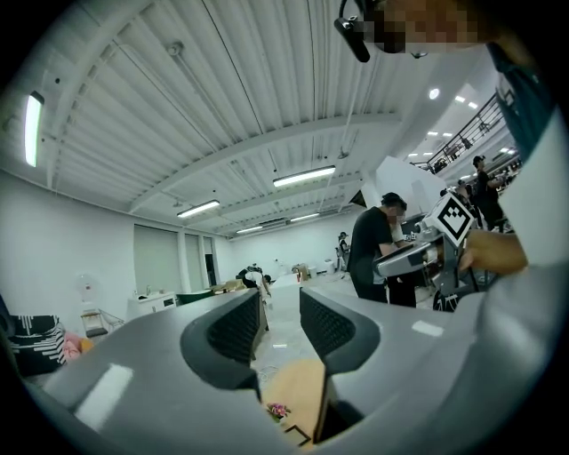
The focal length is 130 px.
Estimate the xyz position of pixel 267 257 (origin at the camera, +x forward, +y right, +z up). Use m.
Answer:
(5.009, -0.559, -1.222)

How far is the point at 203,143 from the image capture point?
60.02 inches

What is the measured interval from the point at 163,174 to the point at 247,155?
5.006 feet

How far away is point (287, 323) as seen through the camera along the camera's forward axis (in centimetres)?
217.8

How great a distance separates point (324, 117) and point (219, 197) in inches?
110.27

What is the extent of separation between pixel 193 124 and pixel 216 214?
9.391 ft

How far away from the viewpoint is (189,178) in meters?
1.864

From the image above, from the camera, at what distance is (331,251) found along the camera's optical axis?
483.8cm

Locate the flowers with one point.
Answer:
[277, 410]

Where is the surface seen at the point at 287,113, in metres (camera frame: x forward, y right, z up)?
(1.401, 0.074, 1.417)

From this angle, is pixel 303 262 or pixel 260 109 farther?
pixel 303 262

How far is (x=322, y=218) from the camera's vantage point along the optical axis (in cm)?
497.1

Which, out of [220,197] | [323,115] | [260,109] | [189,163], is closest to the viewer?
[260,109]

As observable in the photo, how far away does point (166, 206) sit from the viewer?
9.098 ft

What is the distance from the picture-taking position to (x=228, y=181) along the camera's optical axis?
2.604 meters

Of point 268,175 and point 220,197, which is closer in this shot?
point 268,175

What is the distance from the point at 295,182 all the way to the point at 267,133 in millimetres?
1791

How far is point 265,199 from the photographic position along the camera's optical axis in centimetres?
360.6
